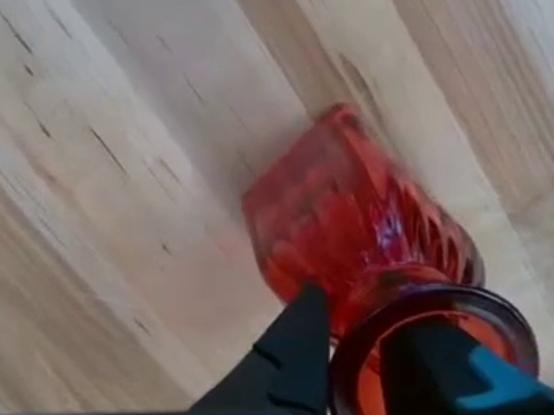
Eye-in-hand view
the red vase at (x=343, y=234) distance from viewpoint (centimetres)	12.3
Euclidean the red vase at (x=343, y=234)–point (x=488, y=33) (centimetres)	10.4
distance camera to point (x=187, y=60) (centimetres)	17.3
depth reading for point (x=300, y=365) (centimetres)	6.9
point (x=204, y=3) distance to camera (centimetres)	16.9
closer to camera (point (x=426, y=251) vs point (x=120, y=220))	point (x=426, y=251)
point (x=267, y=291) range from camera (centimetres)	19.7
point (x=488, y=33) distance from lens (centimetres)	17.7
